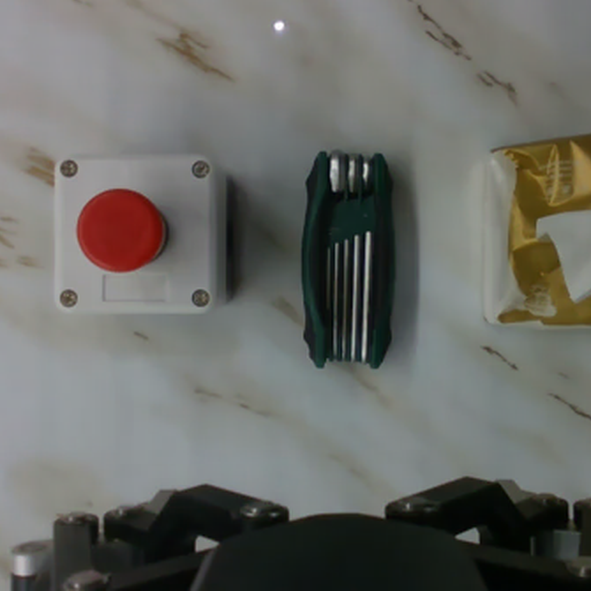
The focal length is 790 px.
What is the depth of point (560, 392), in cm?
42.2
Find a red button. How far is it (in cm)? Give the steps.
Pixel: (120, 230)
Endpoints: (78, 230), (164, 230)
Size in pixels = 164 − 78 = 86 px
Real size ≈ 3.4 cm
Depth = focal length × real size ÷ size in pixels = 790 × 3.4 ÷ 86 = 31.2 cm
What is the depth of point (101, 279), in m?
0.35
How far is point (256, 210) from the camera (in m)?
0.42
